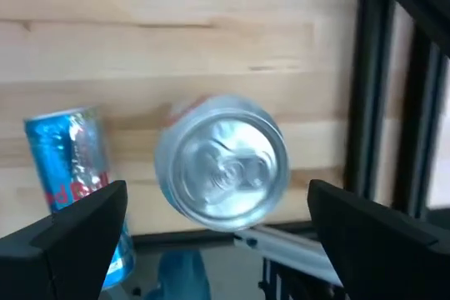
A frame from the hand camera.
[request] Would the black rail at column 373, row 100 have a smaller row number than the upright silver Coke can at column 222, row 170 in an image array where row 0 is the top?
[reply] yes
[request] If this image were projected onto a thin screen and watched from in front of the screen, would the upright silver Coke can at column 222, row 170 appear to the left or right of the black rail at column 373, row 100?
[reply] left
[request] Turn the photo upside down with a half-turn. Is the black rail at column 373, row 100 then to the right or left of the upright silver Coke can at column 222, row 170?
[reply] left
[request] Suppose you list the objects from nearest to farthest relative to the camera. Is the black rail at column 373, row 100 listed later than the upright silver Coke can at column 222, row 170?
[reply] yes
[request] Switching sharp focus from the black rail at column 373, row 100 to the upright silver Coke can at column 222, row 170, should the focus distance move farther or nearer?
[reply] nearer
